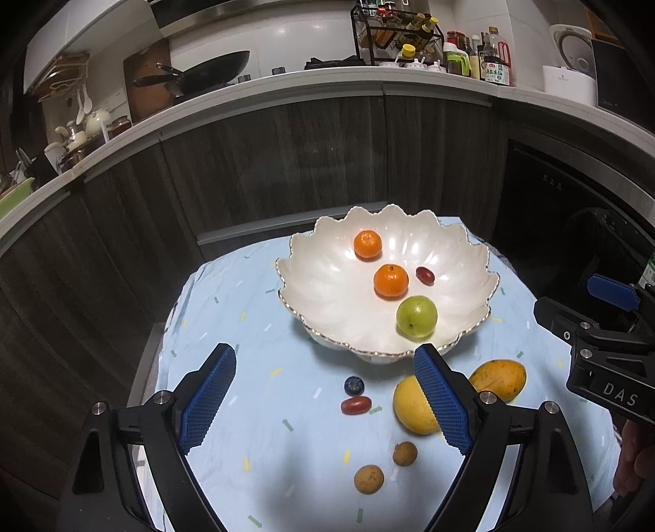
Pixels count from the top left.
**Estimate the distance from the camera to the white scalloped bowl near 328,282. Give it in inches.**
14.6 inches.

**Is the distance from the camera to the mango near 498,379 greater than the distance to point 524,201?**
No.

**Work out how far the small table near 229,311 is from the blueberry near 353,385. Give it in inches.**
8.3 inches.

**Estimate the camera's range to the small table near 229,311. Give it in inches.**
13.9 inches.

**Depth of the yellow lemon near 412,405 from the viewer (inches)?**
7.3 inches.

**Check if the counter near 287,82 is closer to camera than the small red fruit near 425,274.**
No.

